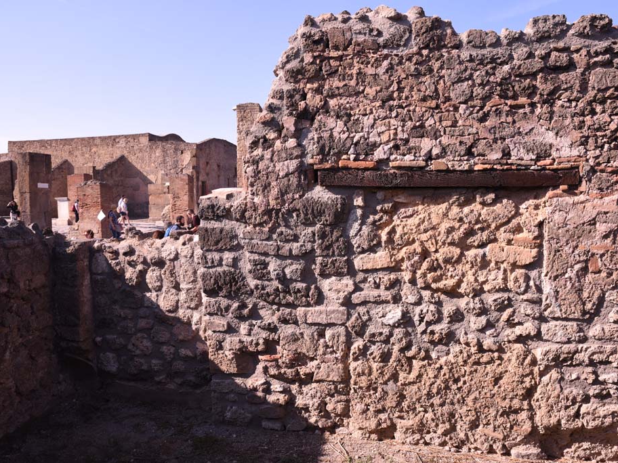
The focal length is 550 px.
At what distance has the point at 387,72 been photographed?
379 centimetres

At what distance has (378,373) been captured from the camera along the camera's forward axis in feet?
12.8

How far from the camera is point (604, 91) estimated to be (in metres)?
3.46

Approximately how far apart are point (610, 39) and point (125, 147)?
91.2 ft

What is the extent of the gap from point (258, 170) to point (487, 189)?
165 centimetres

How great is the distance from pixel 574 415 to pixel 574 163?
167 cm

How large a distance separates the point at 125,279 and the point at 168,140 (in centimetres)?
2522

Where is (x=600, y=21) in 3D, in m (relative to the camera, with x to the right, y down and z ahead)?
(1.90, -1.37, 3.51)

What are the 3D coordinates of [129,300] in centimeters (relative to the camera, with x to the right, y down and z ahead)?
(-155, 60, 478)

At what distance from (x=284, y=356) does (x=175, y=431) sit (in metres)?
1.04

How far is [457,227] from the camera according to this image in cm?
375

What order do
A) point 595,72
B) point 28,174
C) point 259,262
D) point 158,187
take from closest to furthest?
point 595,72
point 259,262
point 28,174
point 158,187

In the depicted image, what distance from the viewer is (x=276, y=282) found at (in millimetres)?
4082

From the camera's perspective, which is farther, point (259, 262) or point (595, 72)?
point (259, 262)

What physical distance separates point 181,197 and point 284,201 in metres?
15.1

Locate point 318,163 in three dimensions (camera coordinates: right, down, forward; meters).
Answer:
(0.07, -0.49, 3.93)

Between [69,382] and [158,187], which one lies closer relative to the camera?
[69,382]

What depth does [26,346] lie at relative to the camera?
4466mm

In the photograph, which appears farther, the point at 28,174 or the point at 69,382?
the point at 28,174

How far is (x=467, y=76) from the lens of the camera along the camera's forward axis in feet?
12.0

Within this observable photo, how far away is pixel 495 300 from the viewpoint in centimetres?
368

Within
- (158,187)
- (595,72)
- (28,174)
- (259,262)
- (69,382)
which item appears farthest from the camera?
(158,187)

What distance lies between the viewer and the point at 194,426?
4.29 meters
